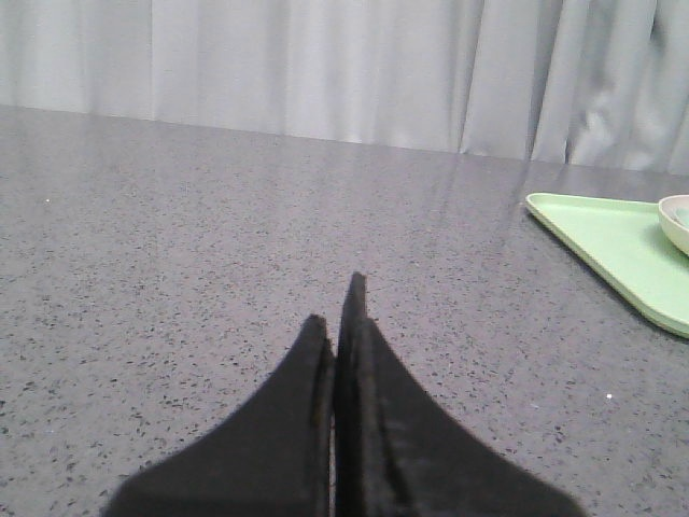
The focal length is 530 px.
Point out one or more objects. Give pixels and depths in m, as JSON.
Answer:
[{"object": "tray", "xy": [614, 242], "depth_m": 0.474}]

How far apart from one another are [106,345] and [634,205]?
1.730 feet

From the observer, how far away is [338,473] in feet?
0.31

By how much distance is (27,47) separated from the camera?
688mm

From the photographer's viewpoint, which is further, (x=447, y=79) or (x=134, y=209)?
(x=447, y=79)

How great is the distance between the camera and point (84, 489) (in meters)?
0.18

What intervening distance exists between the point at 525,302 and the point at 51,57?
668 mm

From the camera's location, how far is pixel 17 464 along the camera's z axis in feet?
0.62

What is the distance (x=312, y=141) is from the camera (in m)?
0.73

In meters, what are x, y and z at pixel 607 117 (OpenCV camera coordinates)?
(0.375, -0.167, 0.762)

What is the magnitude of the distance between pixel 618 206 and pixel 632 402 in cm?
35.0

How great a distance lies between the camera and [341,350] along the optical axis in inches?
4.60

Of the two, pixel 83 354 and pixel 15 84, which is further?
pixel 15 84

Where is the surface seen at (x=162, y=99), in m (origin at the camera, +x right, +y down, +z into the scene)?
(-0.248, -0.183, 0.719)

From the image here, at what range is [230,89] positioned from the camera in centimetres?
71.8

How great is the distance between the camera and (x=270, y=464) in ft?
0.20

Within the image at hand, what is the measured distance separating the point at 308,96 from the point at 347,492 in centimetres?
68.5

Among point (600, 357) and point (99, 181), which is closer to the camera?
point (600, 357)
